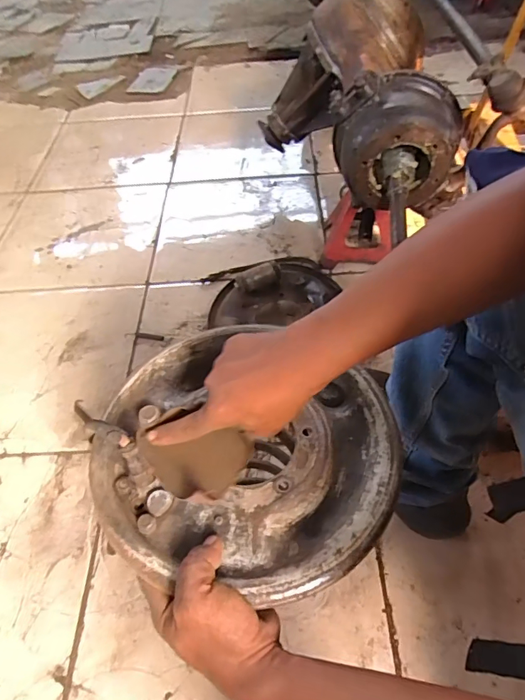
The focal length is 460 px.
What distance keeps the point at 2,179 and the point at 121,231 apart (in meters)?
0.48

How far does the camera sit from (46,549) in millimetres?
674

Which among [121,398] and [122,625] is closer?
[121,398]

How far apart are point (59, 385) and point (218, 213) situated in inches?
22.07

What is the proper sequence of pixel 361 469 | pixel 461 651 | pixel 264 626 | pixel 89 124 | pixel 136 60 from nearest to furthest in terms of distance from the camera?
pixel 264 626 < pixel 361 469 < pixel 461 651 < pixel 89 124 < pixel 136 60

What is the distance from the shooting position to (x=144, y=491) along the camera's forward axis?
1.276ft

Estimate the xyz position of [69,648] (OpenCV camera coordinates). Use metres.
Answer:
(-0.250, 0.386, 0.595)

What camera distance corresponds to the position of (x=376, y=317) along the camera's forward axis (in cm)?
32.6

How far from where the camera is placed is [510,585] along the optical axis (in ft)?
2.02

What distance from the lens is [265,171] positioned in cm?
131.5

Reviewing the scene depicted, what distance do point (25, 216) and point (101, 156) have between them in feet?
1.06

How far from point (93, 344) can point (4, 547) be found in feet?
1.26

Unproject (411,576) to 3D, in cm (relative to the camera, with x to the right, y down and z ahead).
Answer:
(20.4, 31.0, 63.1)

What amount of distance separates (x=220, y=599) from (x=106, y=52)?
6.898 ft

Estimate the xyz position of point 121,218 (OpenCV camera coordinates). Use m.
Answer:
(-0.358, -0.335, 1.173)

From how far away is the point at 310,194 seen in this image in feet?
3.94

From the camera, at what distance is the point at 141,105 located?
153.0 centimetres

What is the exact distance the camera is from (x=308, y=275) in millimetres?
926

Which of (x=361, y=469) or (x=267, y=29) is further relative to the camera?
(x=267, y=29)

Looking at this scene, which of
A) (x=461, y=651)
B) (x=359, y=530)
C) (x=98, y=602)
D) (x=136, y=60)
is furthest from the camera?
(x=136, y=60)

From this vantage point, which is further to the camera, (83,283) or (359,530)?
(83,283)

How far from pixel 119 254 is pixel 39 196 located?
0.38m

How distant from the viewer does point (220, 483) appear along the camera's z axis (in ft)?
1.34
